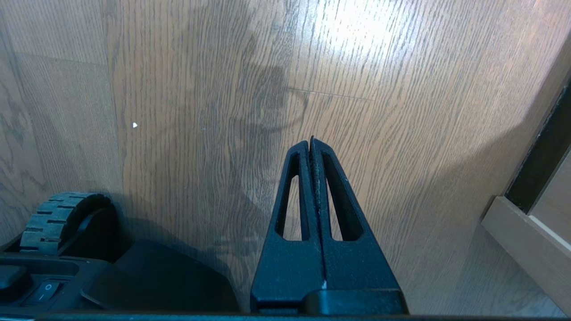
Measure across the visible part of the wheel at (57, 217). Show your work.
True span ≈ 6.4 cm
Edge pixels: (44, 202), (73, 235)
Apparent span = √((73 - 44)² + (235 - 202)²) = 44 px
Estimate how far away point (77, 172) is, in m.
0.47
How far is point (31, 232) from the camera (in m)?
0.38
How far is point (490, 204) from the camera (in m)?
0.48
